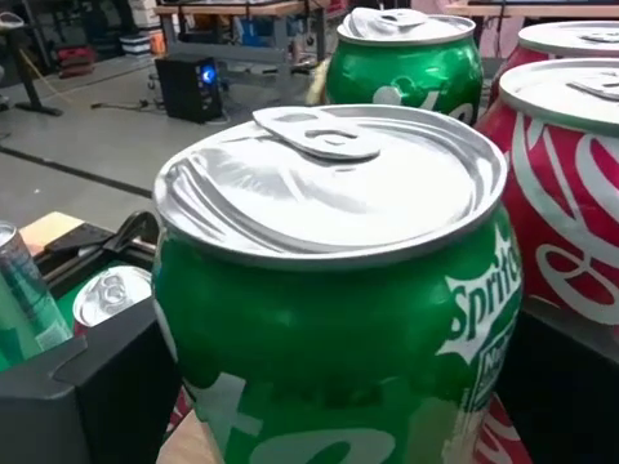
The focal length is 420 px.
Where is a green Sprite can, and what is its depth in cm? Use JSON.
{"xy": [335, 284], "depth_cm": 5.8}
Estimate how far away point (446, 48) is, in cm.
15.7
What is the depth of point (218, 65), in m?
3.341
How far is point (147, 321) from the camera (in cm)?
8.0
